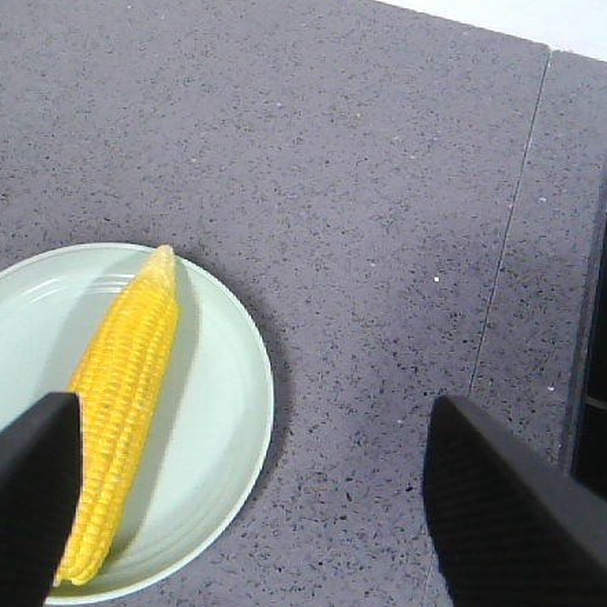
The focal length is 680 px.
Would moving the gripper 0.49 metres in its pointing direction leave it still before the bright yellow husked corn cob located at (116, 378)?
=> No.
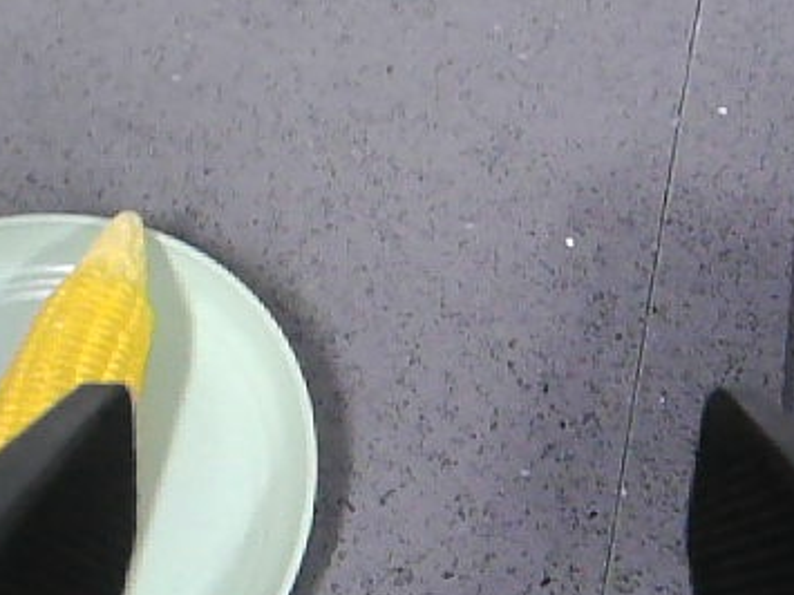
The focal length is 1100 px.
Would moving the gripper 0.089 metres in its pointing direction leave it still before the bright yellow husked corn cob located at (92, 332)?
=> Yes.
